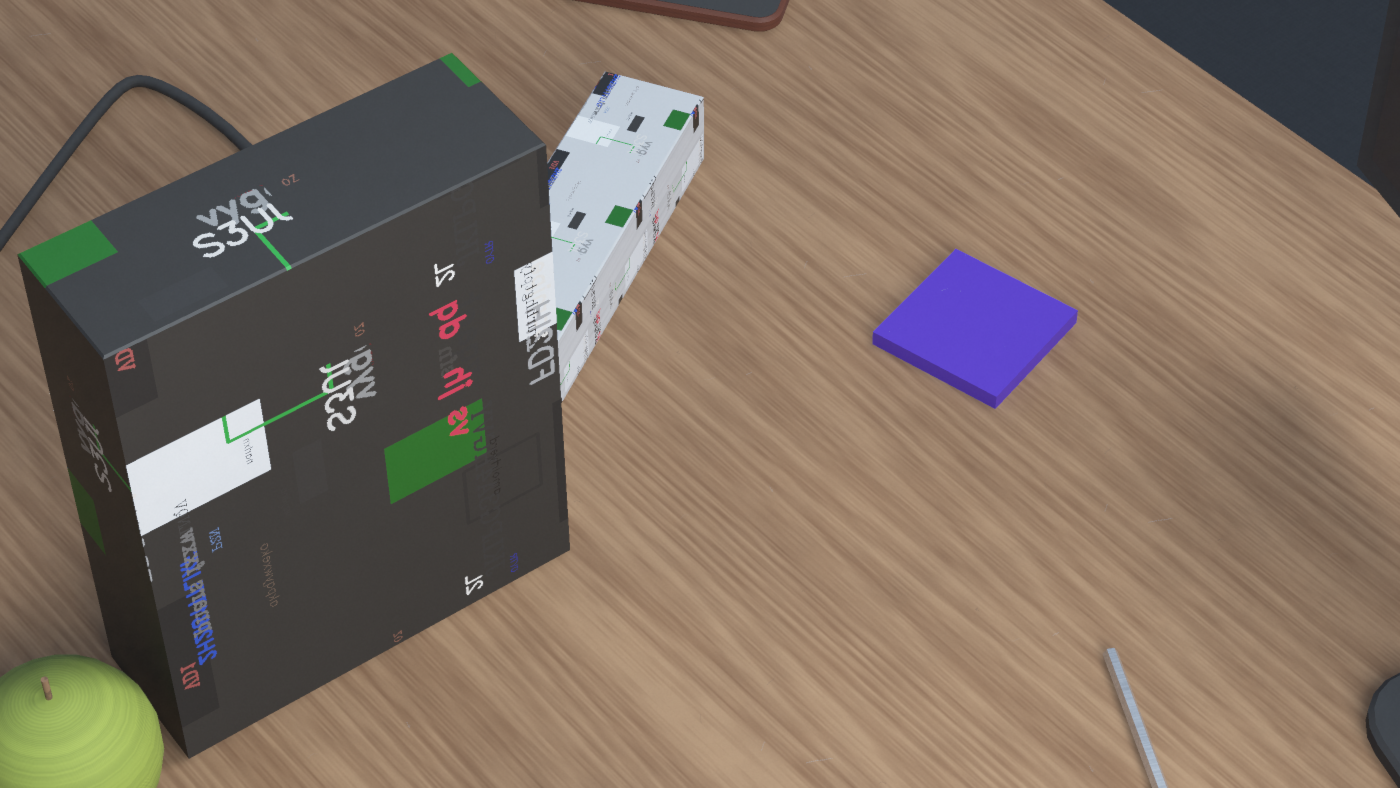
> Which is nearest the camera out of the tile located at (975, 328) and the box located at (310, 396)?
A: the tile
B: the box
B
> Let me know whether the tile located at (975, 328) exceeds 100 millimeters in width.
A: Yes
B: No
B
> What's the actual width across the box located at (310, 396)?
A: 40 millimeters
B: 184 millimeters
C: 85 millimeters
B
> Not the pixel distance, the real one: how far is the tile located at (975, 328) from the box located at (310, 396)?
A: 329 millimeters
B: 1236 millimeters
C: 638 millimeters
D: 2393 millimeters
A
